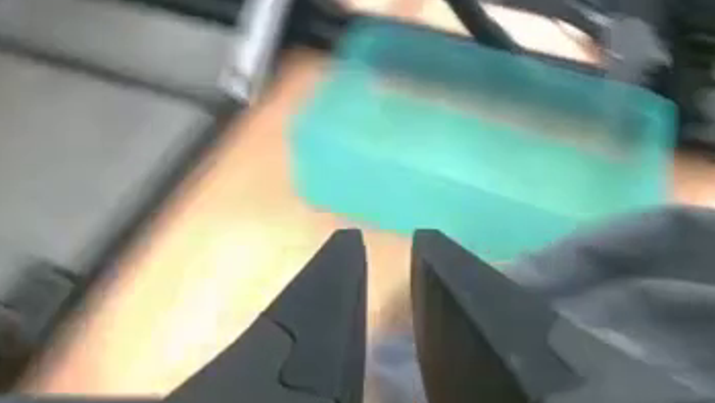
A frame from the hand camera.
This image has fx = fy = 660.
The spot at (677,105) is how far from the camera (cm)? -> Close to 57.8 centimeters.
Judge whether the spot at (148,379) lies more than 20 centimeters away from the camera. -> yes
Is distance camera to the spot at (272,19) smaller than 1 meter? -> yes
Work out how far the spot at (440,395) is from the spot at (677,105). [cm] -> 56.5 centimeters or so.
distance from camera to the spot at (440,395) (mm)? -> That's 89 millimeters.
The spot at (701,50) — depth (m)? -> I'd say 0.549 meters.
